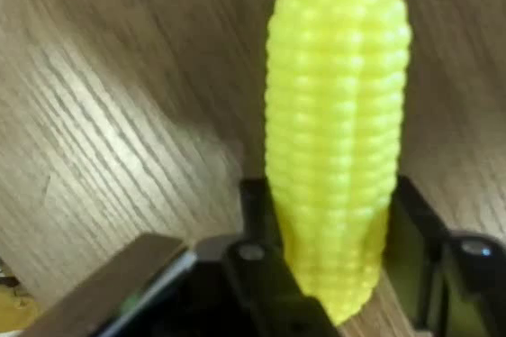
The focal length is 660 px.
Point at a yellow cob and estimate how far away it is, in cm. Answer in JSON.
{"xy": [339, 25], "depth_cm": 13.6}
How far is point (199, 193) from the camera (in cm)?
18.8
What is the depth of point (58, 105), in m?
0.177
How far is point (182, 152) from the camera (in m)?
0.183
